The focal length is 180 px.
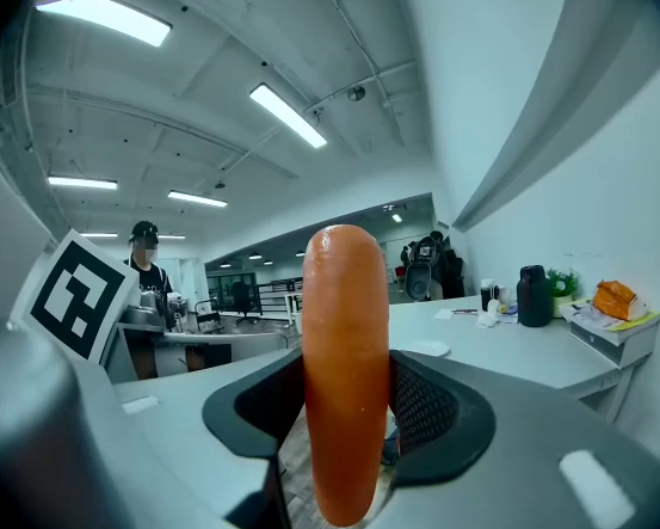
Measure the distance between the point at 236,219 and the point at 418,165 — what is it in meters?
4.84

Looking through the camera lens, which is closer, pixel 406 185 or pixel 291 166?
pixel 406 185

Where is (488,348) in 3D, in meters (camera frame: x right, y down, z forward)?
(0.487, 0.269, 0.414)

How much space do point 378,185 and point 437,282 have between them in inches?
79.65

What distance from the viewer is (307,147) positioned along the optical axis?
2960 millimetres

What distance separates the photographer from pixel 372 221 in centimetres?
529.8

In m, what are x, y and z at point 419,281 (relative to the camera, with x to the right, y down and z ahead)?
(0.995, 0.193, 1.866)

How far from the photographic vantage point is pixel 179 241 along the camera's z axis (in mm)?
4820

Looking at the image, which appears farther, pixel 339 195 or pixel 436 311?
pixel 339 195

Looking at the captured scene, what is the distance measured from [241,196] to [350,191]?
10.513 ft

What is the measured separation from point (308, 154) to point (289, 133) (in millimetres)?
710

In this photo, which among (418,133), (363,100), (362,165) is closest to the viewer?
(363,100)

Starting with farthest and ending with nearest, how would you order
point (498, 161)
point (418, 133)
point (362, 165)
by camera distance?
1. point (362, 165)
2. point (418, 133)
3. point (498, 161)

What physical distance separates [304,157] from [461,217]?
298.0 cm

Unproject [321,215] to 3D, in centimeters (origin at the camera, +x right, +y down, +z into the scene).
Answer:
(-17.9, -99.7, 361.2)

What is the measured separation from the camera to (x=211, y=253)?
5.63 m

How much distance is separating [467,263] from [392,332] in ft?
7.53

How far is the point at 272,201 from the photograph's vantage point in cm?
423.5

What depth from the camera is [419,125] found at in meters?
2.21

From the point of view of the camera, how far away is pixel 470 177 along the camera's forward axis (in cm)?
102.4

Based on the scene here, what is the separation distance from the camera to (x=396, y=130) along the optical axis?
2.39 m

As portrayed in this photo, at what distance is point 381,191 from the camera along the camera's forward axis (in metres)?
2.99

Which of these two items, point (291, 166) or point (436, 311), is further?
point (291, 166)
